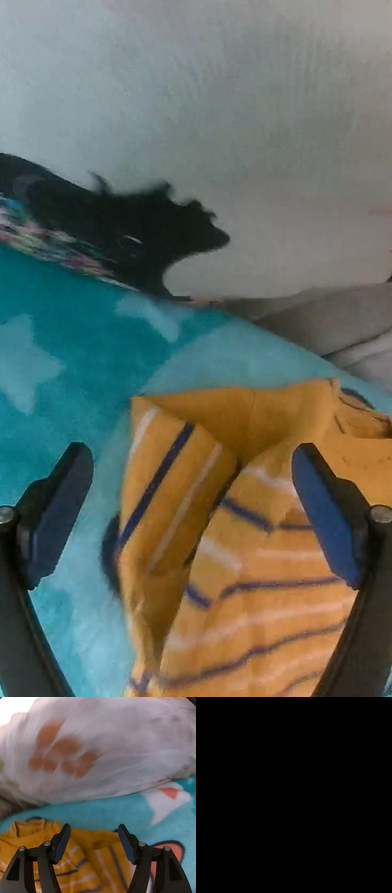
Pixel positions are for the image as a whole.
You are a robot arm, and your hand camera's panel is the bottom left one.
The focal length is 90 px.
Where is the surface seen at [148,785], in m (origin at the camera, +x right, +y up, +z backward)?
(0.121, 0.024, -0.197)

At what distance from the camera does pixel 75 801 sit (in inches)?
8.25

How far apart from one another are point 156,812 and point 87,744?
0.598ft

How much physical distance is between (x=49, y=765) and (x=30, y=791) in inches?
3.77

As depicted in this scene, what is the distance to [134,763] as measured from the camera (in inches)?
5.43

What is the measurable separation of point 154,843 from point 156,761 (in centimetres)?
15.3

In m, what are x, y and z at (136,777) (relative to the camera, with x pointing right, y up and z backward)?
(0.077, 0.035, -0.172)

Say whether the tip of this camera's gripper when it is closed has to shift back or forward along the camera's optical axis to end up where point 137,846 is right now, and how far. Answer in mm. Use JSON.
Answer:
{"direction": "back", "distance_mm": 58}

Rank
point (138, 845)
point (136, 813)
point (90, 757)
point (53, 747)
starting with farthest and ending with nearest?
point (136, 813), point (90, 757), point (53, 747), point (138, 845)

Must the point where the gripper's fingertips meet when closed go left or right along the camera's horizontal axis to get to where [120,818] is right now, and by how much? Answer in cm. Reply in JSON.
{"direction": "right", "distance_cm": 4.8}

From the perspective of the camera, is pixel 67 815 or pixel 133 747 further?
pixel 67 815

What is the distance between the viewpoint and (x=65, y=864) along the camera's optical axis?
0.11 meters

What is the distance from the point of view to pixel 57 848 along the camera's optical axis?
0.212ft

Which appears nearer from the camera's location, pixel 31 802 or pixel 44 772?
pixel 44 772

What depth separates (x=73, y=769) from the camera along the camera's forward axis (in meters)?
0.13

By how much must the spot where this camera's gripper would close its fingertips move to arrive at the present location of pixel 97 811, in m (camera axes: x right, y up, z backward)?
(0.003, 0.011, -0.064)

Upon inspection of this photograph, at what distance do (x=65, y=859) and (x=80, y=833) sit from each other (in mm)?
54

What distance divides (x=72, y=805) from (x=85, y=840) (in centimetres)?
9.2

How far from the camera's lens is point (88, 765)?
127mm

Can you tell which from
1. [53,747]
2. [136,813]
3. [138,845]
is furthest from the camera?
[136,813]

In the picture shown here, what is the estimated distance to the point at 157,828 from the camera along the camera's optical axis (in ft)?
0.49

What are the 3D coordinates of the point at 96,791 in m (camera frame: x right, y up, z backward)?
(-0.002, 0.007, -0.194)

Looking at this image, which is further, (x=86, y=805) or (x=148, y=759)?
(x=86, y=805)

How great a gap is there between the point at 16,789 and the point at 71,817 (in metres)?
0.15

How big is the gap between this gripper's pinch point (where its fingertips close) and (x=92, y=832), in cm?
2.9

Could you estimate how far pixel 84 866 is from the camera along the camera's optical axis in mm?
110

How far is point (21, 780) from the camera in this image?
124 millimetres
